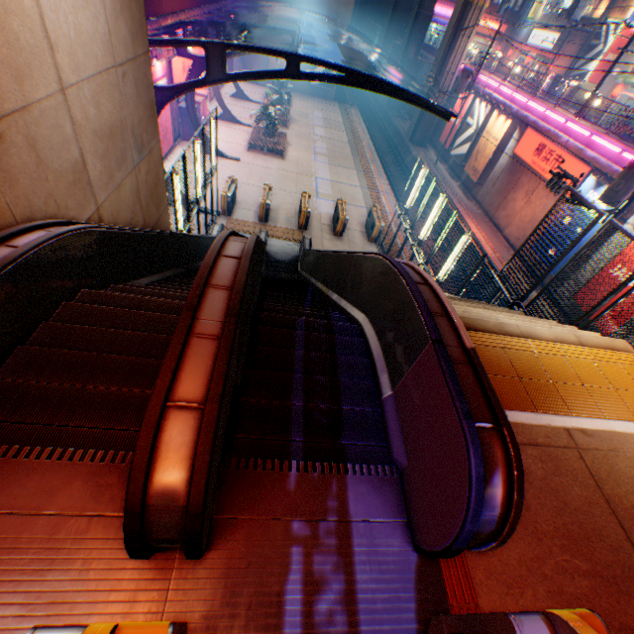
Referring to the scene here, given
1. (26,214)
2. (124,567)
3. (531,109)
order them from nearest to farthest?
(124,567), (26,214), (531,109)

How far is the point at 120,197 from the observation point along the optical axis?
17.8 feet

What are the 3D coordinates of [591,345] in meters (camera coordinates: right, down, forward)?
(4.19, 0.43, 4.84)

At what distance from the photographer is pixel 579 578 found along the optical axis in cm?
257

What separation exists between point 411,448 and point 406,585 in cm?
93

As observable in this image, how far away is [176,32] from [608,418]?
72.0 feet

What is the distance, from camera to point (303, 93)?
3756 cm

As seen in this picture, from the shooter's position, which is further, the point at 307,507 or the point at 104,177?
the point at 104,177

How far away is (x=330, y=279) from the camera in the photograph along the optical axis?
276 inches

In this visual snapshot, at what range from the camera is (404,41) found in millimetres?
38750

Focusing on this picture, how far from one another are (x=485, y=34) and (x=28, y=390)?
7340 cm

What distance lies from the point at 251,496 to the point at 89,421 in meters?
1.44

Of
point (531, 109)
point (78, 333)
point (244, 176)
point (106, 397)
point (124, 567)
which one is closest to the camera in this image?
point (124, 567)

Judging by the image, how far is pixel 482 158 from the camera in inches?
942

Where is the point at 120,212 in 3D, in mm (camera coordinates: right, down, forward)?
(-3409, -1812, 5496)

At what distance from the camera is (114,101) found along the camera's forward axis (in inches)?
191

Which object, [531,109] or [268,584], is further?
[531,109]

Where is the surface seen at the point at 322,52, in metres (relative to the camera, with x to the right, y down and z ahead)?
(0.29, -14.29, 17.09)

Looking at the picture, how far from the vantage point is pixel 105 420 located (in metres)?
2.59

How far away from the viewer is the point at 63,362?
9.36ft

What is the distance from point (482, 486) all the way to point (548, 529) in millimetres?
1549

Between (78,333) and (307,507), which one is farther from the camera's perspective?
(78,333)

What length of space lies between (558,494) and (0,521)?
4.47m
